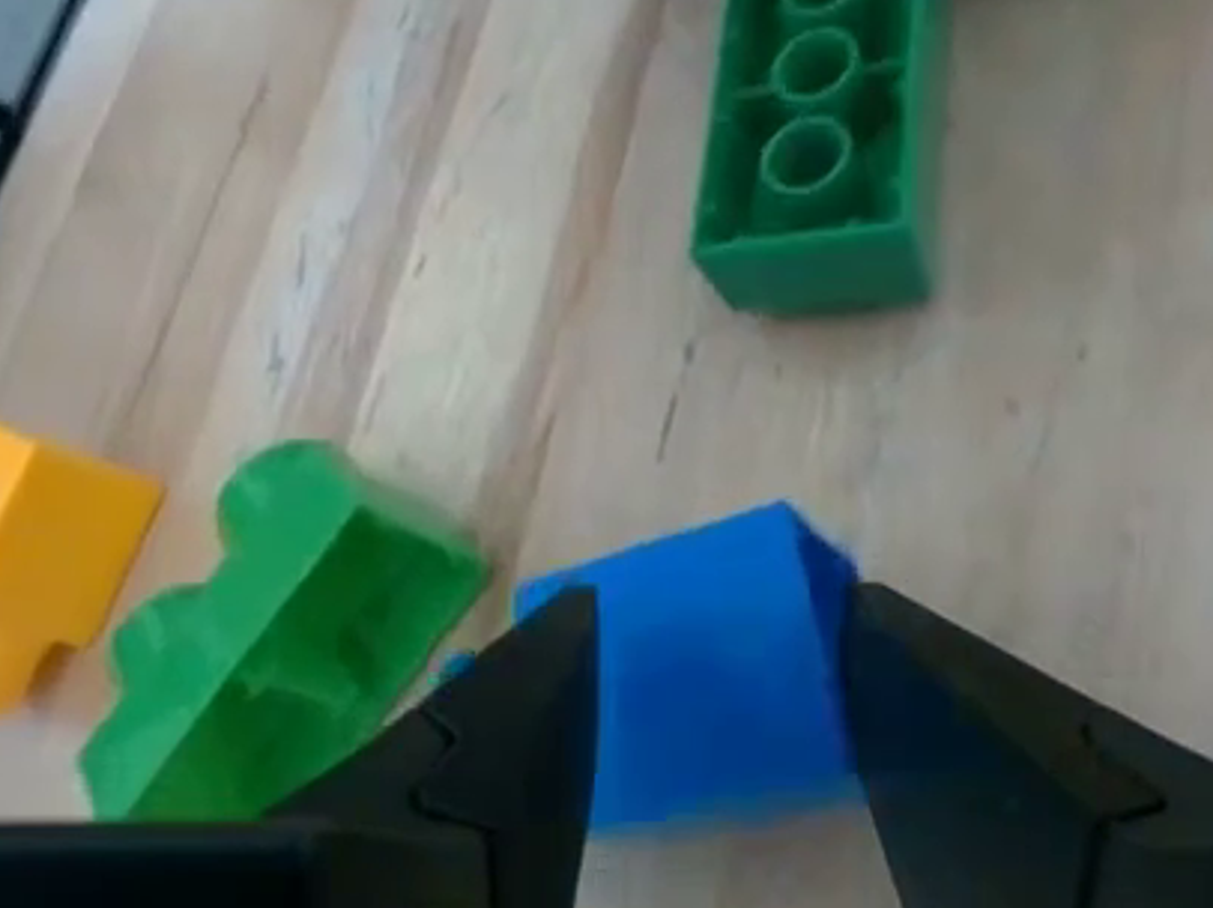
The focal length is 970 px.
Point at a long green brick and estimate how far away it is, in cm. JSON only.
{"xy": [814, 109], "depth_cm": 14.3}
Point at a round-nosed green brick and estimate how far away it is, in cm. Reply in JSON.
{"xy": [276, 658], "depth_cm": 14.5}
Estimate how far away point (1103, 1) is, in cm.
15.1
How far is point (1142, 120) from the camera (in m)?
0.141
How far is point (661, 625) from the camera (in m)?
0.115
